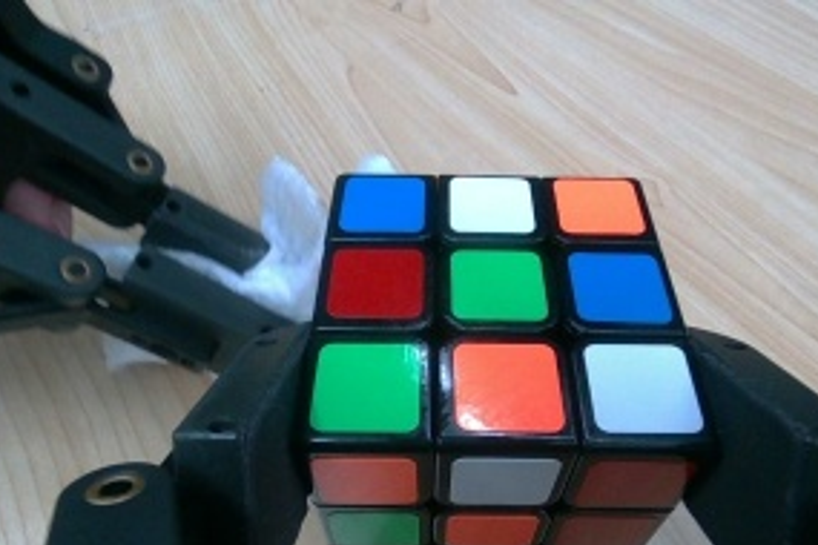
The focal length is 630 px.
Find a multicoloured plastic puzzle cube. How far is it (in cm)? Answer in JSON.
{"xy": [503, 428], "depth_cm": 7.3}
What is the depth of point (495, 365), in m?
0.08
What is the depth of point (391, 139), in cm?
24.8
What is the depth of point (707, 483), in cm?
7.9
